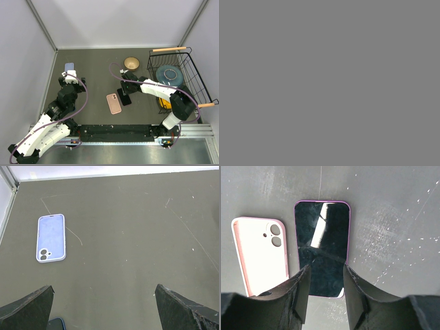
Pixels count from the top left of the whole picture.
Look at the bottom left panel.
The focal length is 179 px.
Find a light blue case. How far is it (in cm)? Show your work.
Location: (50, 238)
Opposite edges: (37, 238), (65, 238)
Apparent size = 65 - 37 = 28 px
True size ≈ 8.1 cm
Distance from the camera = focal length × true size / apparent size = 179 × 8.1 / 28 = 51.8 cm
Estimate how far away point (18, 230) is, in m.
0.517
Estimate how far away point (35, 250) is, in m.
0.480
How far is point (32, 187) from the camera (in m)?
0.602
